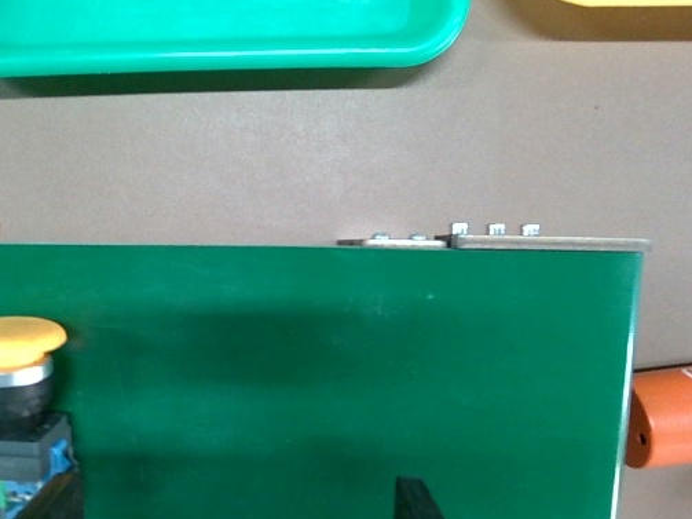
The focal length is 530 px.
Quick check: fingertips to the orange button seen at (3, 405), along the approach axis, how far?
~2.6cm.
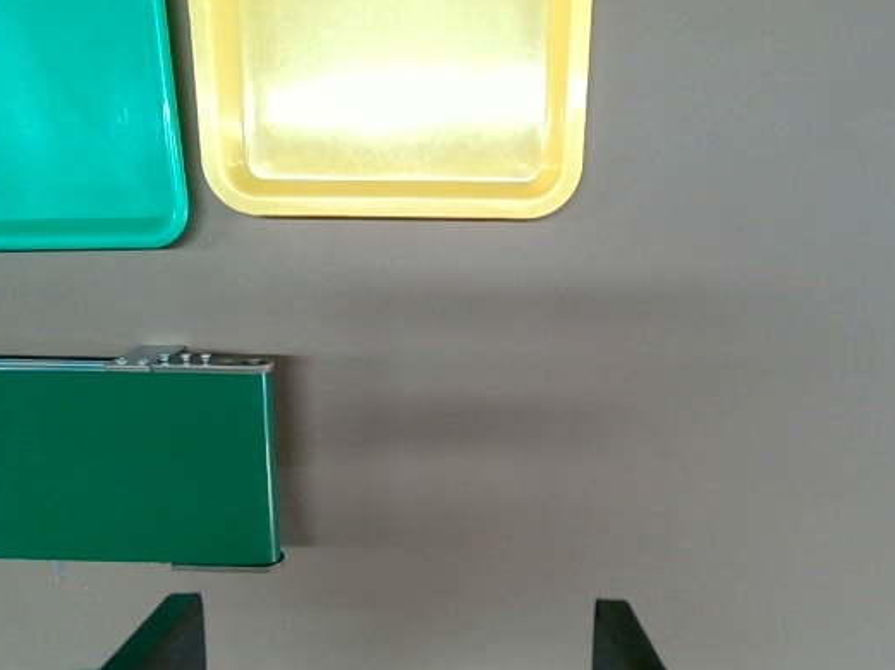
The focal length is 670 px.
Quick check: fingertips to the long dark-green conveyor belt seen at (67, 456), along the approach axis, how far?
~31.0cm.
